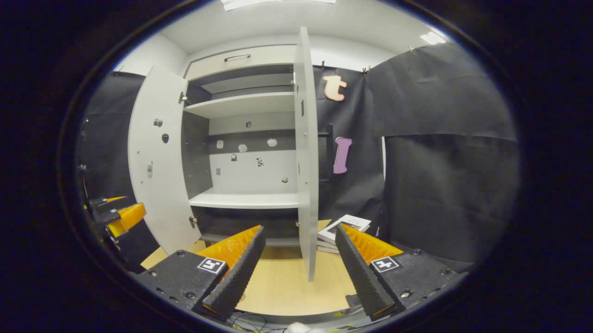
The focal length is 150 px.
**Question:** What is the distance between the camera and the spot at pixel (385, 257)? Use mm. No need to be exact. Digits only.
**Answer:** 68

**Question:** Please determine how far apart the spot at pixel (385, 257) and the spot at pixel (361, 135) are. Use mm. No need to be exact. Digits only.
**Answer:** 1130

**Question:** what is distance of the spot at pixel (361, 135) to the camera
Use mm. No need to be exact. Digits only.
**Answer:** 1043

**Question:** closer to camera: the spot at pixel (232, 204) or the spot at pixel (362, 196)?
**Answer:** spot at pixel (232, 204)

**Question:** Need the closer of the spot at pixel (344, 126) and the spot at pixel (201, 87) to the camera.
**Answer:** spot at pixel (201, 87)

